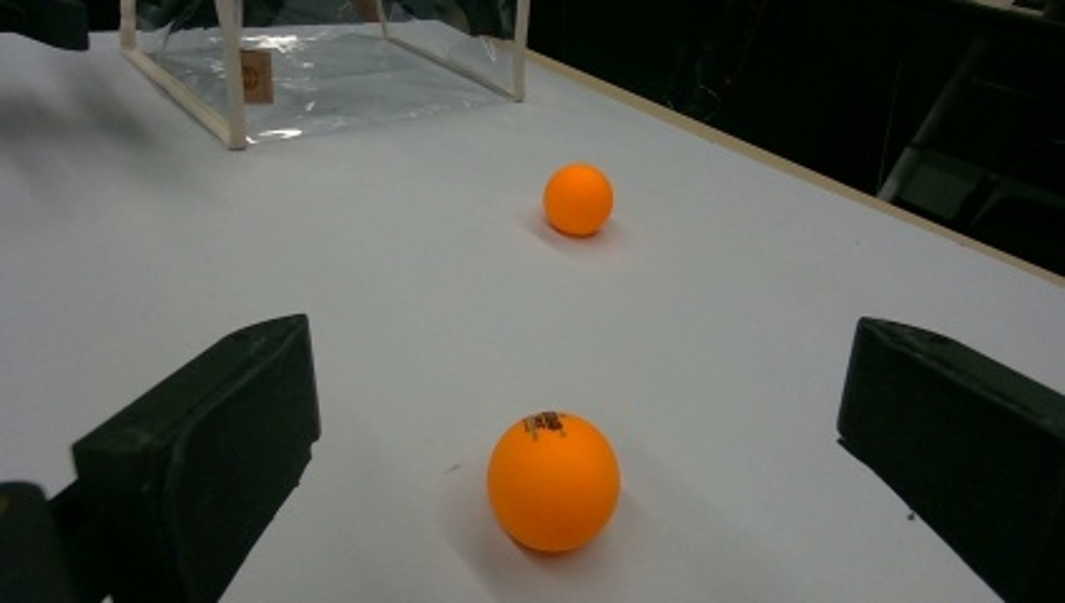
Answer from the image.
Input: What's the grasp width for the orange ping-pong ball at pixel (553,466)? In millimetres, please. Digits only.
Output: 38
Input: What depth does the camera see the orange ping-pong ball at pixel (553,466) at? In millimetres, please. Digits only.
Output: 150
